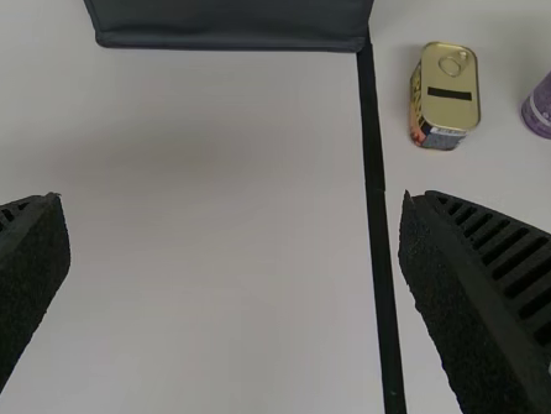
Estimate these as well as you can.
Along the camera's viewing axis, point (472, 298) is 8.0 cm out.
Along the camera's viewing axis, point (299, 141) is 48.7 cm out.
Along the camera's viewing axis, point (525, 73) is 52.7 cm out.
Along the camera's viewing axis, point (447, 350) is 9.1 cm out.
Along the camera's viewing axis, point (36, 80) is 50.6 cm out.
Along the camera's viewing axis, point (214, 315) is 42.4 cm out.
